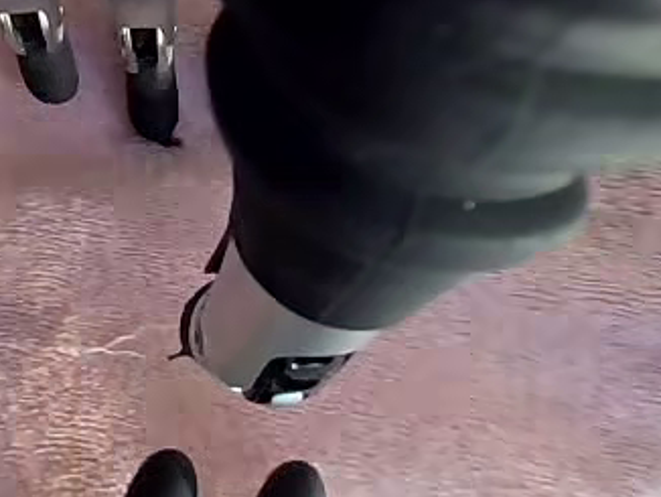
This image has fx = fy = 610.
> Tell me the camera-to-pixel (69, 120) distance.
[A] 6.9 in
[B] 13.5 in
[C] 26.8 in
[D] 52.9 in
A
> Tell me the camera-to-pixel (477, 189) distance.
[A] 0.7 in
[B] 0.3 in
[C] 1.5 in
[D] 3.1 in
D
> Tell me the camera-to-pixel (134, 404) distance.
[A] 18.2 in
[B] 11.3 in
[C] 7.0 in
C
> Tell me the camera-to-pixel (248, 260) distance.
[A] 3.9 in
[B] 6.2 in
A
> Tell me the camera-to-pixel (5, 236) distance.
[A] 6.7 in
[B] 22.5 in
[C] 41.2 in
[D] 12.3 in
A
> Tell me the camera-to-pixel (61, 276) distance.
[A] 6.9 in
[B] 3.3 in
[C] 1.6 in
A
